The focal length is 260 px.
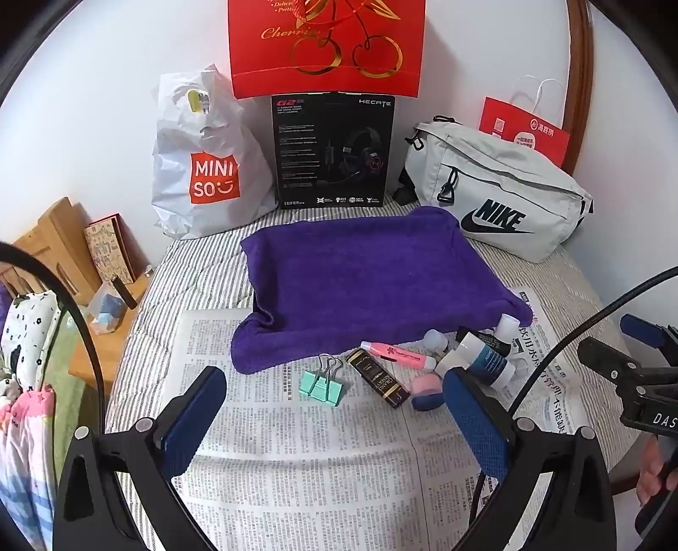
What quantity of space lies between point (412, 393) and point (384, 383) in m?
0.03

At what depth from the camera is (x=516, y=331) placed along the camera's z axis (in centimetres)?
30.5

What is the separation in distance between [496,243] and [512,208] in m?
0.08

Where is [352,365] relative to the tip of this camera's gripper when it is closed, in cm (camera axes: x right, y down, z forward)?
(1.9, 4.1, 14.2)

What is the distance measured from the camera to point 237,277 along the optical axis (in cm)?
37.5

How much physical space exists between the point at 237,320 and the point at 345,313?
13.9 cm

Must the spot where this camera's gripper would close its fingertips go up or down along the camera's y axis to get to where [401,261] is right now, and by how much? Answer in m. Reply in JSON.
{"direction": "up", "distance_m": 0.086}

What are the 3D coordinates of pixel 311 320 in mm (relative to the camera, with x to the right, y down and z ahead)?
(-29, 32, 317)

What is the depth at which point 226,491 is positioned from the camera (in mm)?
176

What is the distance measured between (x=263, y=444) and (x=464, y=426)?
0.20m

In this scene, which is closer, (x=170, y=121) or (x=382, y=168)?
(x=170, y=121)

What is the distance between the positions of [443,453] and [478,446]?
0.589 feet

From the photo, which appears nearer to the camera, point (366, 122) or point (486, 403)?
point (486, 403)

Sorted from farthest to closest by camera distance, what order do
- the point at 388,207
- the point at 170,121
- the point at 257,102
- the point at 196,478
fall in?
the point at 388,207 → the point at 257,102 → the point at 170,121 → the point at 196,478

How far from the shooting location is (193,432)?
0.238ft

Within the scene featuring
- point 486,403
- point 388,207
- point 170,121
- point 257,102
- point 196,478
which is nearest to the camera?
point 486,403

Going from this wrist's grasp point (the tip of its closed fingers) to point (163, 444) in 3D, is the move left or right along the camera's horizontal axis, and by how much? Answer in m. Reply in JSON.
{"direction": "left", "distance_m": 0.051}

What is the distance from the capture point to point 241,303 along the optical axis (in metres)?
0.34

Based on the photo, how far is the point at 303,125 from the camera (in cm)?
37.3

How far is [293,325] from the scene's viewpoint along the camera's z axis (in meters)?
0.31

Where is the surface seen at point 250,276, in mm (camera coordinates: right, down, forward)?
(-110, -24, 325)

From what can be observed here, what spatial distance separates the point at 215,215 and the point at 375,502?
46.6 centimetres

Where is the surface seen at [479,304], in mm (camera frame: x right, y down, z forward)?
(181, 12, 290)

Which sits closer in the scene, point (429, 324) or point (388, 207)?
point (429, 324)

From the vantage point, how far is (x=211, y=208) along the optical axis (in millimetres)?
389

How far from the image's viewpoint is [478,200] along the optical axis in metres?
0.39

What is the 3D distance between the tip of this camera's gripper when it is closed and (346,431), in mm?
140
